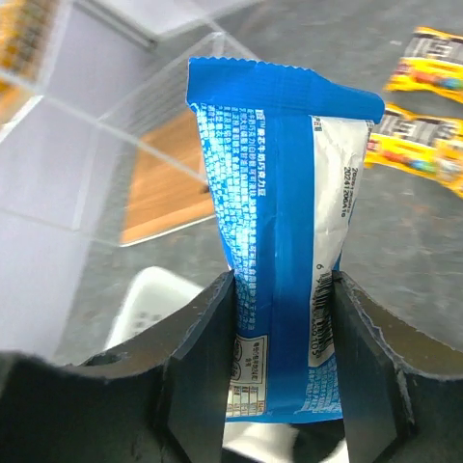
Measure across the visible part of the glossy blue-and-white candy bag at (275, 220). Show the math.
True size: about 11.4 cm
Opposite edges: (261, 420), (287, 65)
Size in pixels = sqrt((287 - 261)^2 + (420 - 65)^2) = 356 px
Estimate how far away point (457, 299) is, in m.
0.313
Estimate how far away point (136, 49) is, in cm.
85.5
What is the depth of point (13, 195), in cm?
73.6
